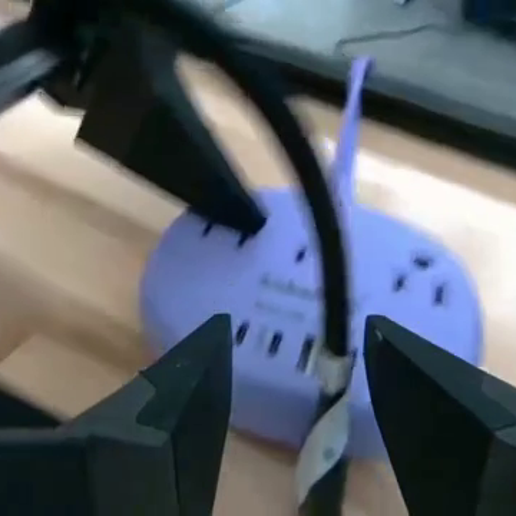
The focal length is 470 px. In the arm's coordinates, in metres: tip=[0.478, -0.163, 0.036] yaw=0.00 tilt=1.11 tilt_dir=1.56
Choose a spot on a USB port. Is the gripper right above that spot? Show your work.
USB port: pixel (277, 336)
Going straight down, the gripper lands at: (293, 379)
Offset right in the image ≈ -0.004 m
Offset up in the image ≈ 0.014 m
Image right, in the arm's axes = (cos(yaw), sin(yaw)) = (cos(0.00), sin(0.00)) = (1.000, 0.000)
Image up, in the arm's axes = (-sin(yaw), cos(yaw)) = (0.000, 1.000)
Move = offset right * image right + offset up * image up = -0.004 * (1.000, 0.000) + 0.014 * (0.000, 1.000) = (-0.004, 0.014) m
Target = tip + move = (0.478, -0.163) + (-0.004, 0.014) = (0.474, -0.149) m
Distance to move = sqrt((-0.004)^2 + 0.014^2) = 0.015 m
Lined up (within 0.02 m)? 0.015 < 0.02, so yes
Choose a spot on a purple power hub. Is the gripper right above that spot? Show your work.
Purple power hub: pixel (212, 273)
Going straight down, the gripper lands at: (293, 379)
Offset right in the image ≈ -0.024 m
Offset up in the image ≈ 0.036 m
Image right, in the arm's axes = (cos(yaw), sin(yaw)) = (cos(0.00), sin(0.00)) = (1.000, 0.000)
Image up, in the arm's axes = (-sin(yaw), cos(yaw)) = (0.000, 1.000)
Move = offset right * image right + offset up * image up = -0.024 * (1.000, 0.000) + 0.036 * (0.000, 1.000) = (-0.024, 0.036) m
Target = tip + move = (0.478, -0.163) + (-0.024, 0.036) = (0.454, -0.127) m
Distance to move = sqrt((-0.024)^2 + 0.036^2) = 0.043 m
Lined up (within 0.02 m)? 0.043 >= 0.02, so no
